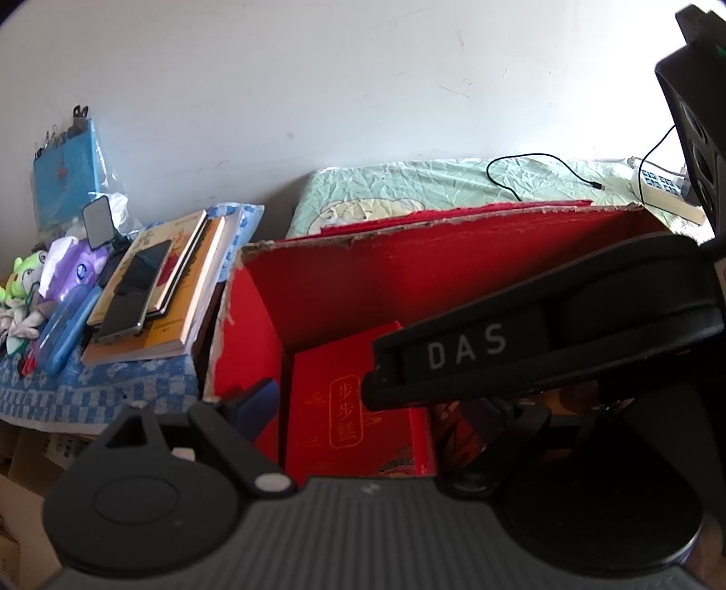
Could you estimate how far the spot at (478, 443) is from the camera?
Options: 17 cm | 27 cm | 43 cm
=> 17 cm
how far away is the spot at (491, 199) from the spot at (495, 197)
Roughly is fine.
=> 1 cm
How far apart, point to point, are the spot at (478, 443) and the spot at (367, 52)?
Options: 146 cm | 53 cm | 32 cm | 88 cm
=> 53 cm
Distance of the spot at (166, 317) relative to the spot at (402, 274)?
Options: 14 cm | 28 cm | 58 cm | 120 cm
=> 28 cm
